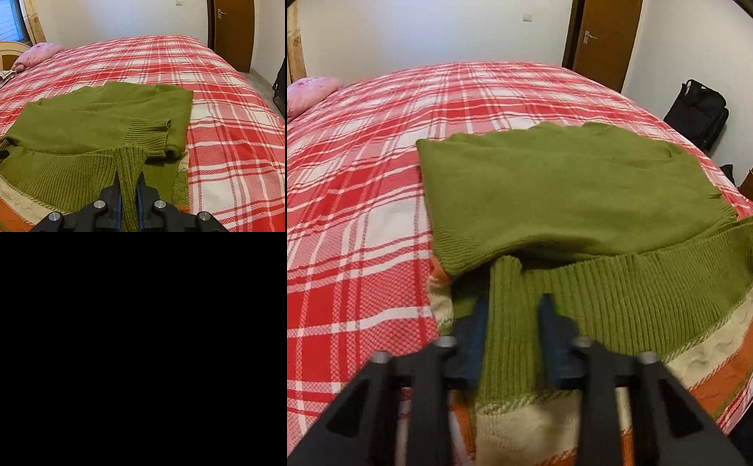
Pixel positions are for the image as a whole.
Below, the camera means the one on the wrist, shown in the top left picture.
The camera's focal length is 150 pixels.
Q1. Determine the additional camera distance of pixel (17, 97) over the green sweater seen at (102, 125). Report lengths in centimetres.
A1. 26.1 cm

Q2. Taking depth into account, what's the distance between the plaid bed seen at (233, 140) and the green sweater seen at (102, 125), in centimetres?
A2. 22.9 cm

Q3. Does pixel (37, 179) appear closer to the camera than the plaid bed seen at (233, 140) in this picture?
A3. yes

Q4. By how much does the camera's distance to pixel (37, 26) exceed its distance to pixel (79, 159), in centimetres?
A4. 120.6 cm

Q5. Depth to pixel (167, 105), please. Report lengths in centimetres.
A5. 27.2 cm

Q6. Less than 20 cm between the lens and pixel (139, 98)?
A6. no

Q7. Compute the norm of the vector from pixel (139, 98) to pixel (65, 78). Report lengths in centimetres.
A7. 39.4 cm

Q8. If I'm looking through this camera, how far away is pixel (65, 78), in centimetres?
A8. 52.6 cm

